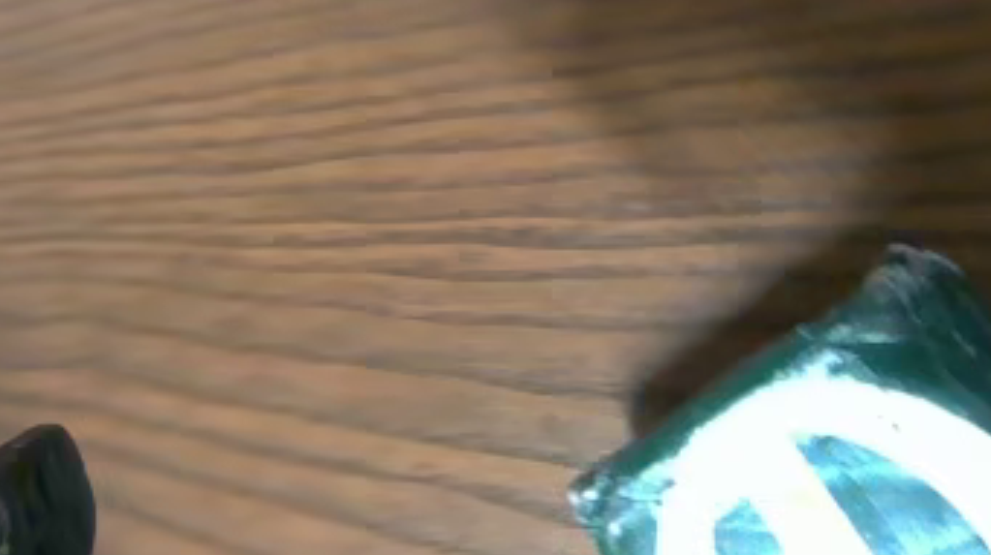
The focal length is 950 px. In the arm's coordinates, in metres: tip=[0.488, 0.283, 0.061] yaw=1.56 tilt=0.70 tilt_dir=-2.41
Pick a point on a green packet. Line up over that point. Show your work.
Green packet: pixel (826, 527)
Going straight down, the gripper lands at: (696, 412)
Error right in the image ≈ 0.017 m
Error up in the image ≈ -0.013 m
Image right, in the arm's axes = (cos(yaw), sin(yaw)) = (cos(1.56), sin(1.56)) = (0.011, 1.000)
Image up, in the arm's axes = (-sin(yaw), cos(yaw)) = (-1.000, 0.011)
Move = error right × image right + error up × image up = 0.017 × (0.011, 1.000) + (-0.013) × (-1.000, 0.011) = (0.013, 0.017) m
Target = tip + move = (0.488, 0.283) + (0.013, 0.017) = (0.501, 0.300) m
Length of the move = √(0.013² + 0.017²) = 0.021 m
Lined up to begin with (within 0.02 m)? 0.021 ≥ 0.02, so no
